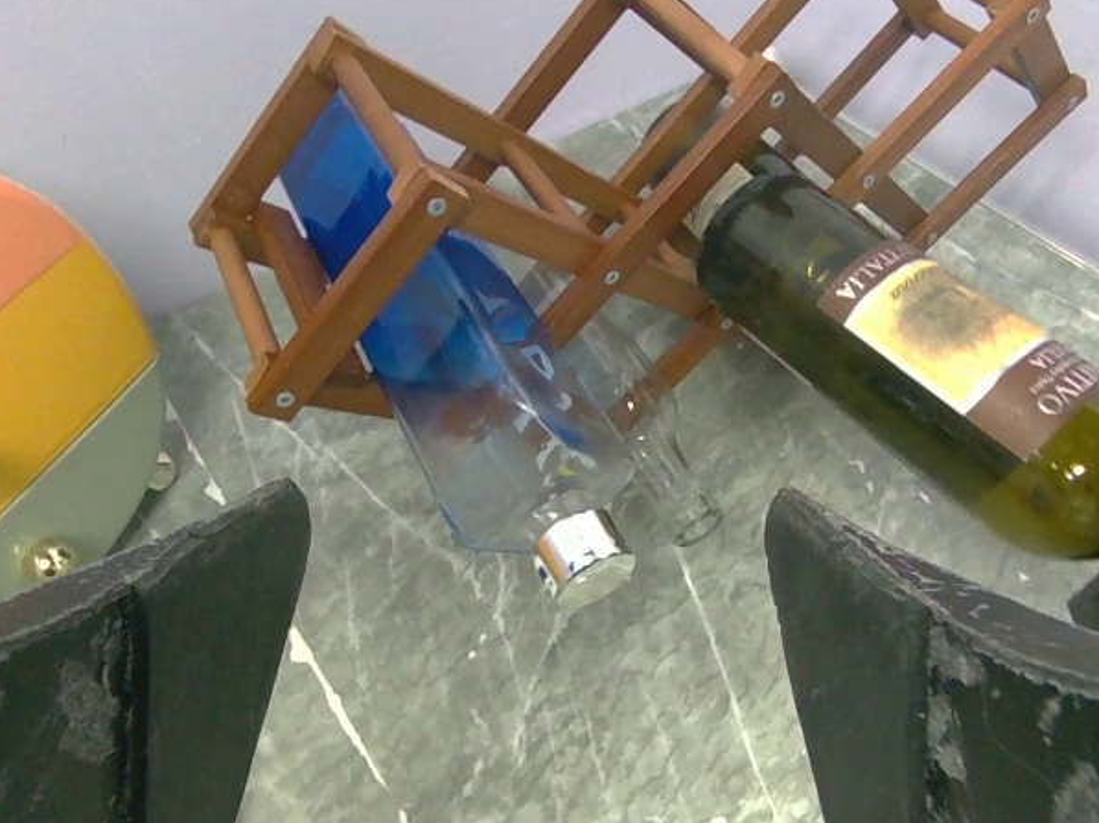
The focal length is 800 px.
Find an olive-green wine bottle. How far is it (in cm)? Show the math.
Position in the image: (967, 389)
Endpoints: (873, 433), (973, 290)
Span in pixels = √((973 − 873)² + (433 − 290)²) = 174 px
Real span ≈ 6.9 cm
Depth = focal length × real span ÷ span in pixels = 800 × 6.9 ÷ 174 = 31.7 cm
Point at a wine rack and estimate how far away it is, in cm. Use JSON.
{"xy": [630, 260], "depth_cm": 36.9}
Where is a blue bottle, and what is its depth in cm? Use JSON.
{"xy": [518, 444], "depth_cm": 29.7}
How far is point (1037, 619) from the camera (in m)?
0.087
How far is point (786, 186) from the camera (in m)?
0.367
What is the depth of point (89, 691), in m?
0.081
